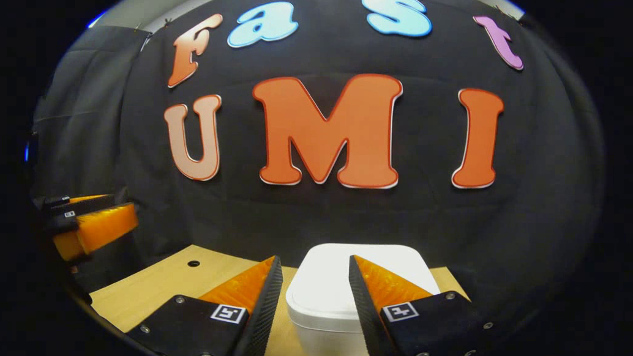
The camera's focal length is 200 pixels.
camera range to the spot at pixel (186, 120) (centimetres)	50.5
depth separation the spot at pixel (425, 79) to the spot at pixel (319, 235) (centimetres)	19.3
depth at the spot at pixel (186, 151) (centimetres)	53.9
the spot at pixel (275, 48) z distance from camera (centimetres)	38.5
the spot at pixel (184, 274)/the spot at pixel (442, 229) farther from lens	spot at pixel (184, 274)
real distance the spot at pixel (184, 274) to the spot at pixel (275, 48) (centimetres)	88.8
